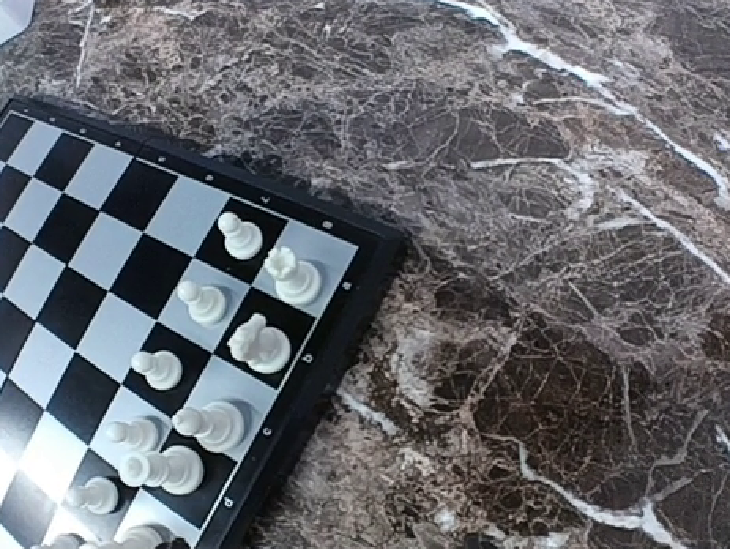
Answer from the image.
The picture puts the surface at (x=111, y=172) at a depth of twenty-five centimetres.
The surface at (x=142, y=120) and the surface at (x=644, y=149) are twenty-six centimetres apart.
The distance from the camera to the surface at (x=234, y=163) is twenty-six centimetres.
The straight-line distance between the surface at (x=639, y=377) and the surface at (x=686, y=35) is nineteen centimetres.
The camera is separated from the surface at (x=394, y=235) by twenty-two centimetres.
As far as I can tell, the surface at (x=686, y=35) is twenty-five centimetres from the camera.
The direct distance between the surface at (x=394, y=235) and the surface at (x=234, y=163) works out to ten centimetres.
